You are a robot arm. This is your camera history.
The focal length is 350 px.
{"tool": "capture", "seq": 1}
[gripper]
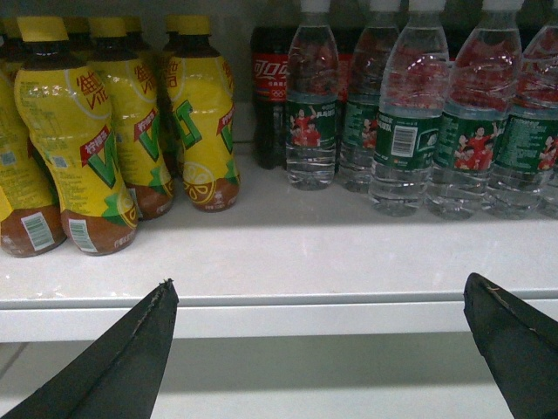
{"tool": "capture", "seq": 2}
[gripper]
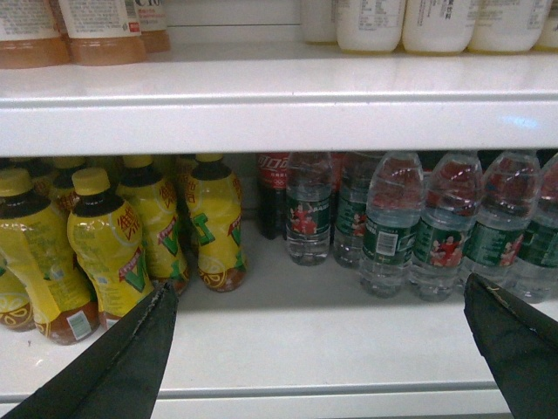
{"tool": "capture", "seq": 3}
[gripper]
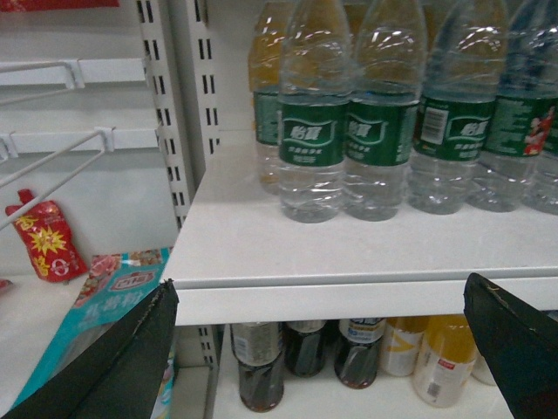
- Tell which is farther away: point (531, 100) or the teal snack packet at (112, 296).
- The teal snack packet at (112, 296).
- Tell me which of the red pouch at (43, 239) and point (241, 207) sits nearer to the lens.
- Point (241, 207).
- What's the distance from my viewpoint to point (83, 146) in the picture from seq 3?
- About 20.7 inches.
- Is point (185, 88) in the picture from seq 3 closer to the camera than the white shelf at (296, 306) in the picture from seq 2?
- No.
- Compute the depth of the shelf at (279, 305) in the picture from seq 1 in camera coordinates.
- About 11.8 inches.
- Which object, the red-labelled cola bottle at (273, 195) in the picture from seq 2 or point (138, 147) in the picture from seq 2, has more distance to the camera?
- The red-labelled cola bottle at (273, 195) in the picture from seq 2.
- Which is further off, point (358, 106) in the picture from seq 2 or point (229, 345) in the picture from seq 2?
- Point (229, 345) in the picture from seq 2.
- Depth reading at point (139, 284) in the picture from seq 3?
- About 22.2 inches.
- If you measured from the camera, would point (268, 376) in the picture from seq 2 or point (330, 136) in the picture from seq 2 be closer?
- Point (330, 136) in the picture from seq 2.
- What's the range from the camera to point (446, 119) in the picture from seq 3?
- About 12.3 inches.
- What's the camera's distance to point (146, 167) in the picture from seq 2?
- About 14.9 inches.
